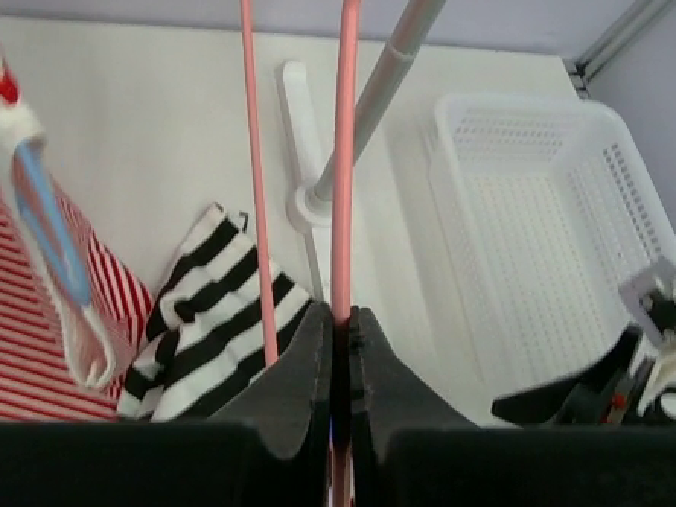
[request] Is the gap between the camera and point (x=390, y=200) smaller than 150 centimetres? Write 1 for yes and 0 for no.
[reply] 1
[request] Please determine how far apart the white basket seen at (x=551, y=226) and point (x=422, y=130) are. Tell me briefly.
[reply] About 20.3 centimetres.
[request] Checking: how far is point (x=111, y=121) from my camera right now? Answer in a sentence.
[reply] I'd say 60.9 centimetres.
